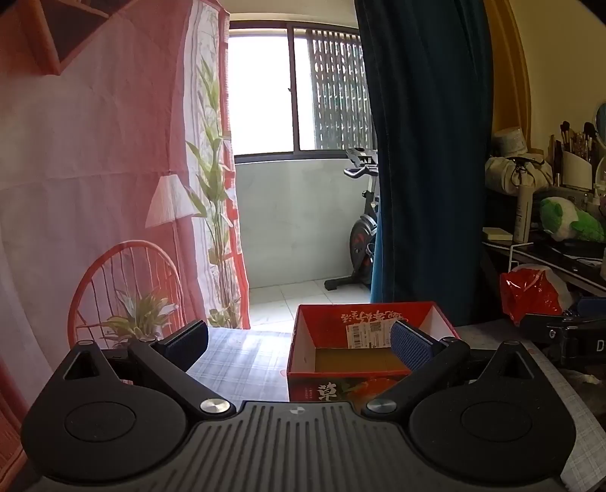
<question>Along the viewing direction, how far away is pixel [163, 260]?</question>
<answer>656 millimeters</answer>
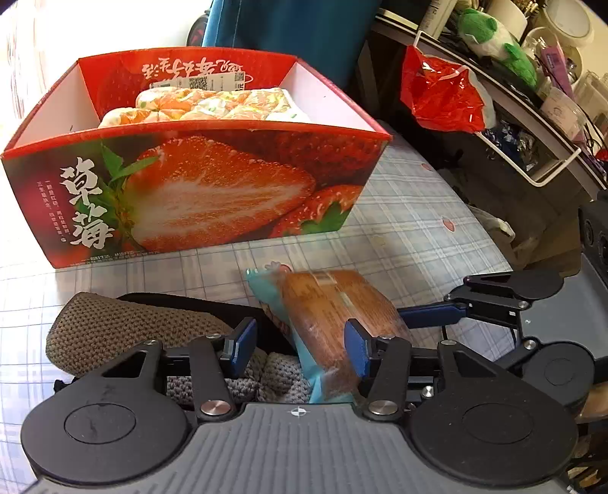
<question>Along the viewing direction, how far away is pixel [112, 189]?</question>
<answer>160 millimeters</answer>
